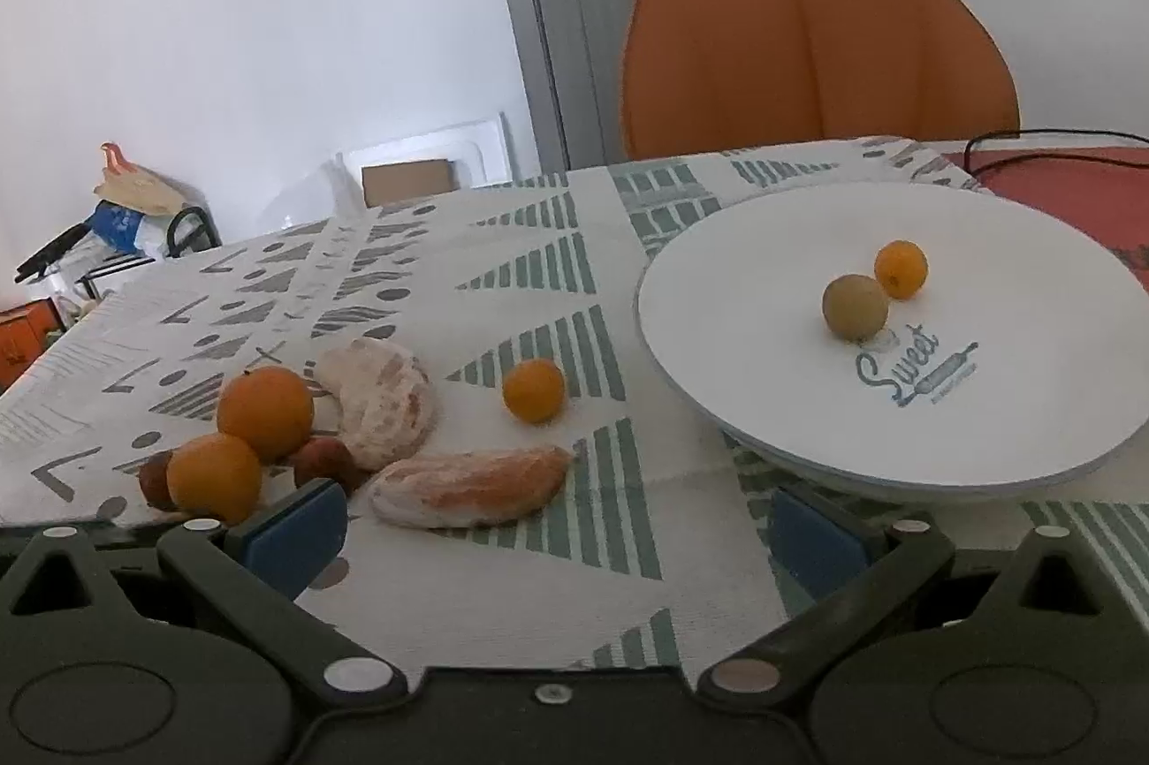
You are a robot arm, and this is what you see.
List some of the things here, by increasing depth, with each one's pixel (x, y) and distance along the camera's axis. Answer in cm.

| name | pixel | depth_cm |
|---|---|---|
| brown round fruit | [219, 475] | 21.8 |
| brown round fruit | [329, 458] | 22.8 |
| brown round fruit | [152, 476] | 23.2 |
| brown round fruit | [855, 307] | 24.2 |
| orange fruit | [534, 390] | 24.8 |
| brown round fruit | [270, 408] | 25.1 |
| orange fruit | [901, 268] | 25.8 |
| plastic bag | [125, 230] | 156.7 |
| plastic bag | [330, 190] | 160.0 |
| plastic bag | [125, 184] | 161.7 |
| brown cardboard box | [384, 185] | 171.1 |

